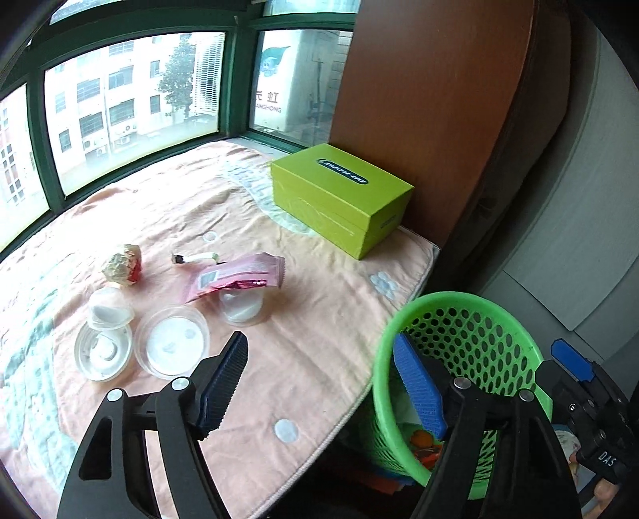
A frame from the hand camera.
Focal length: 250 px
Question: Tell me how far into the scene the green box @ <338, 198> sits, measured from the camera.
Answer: Depth: 329 mm.

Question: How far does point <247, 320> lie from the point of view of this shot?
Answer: Its depth is about 275 mm.

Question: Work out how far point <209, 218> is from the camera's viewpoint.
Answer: Approximately 395 mm.

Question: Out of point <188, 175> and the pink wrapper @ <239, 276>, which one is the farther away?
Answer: Looks like point <188, 175>.

